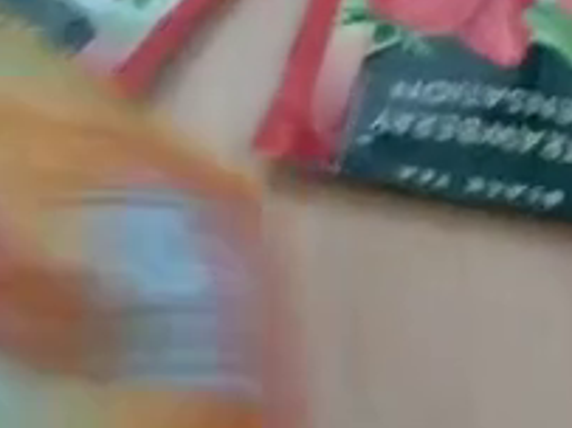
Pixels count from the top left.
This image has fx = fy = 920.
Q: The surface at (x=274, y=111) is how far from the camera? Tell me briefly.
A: Roughly 0.143m from the viewpoint.
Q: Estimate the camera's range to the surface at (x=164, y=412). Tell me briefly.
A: About 0.104m.
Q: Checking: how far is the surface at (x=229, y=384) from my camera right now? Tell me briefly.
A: It's about 0.107m away.
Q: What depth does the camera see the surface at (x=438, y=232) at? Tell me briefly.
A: That's 0.130m.
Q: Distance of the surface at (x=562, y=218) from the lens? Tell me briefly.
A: Its depth is about 0.129m.
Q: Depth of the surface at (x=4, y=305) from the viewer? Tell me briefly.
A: Roughly 0.104m from the viewpoint.
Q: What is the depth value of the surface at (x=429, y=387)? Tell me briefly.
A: Approximately 0.115m.
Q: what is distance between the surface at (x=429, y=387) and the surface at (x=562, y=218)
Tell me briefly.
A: Roughly 0.034m.
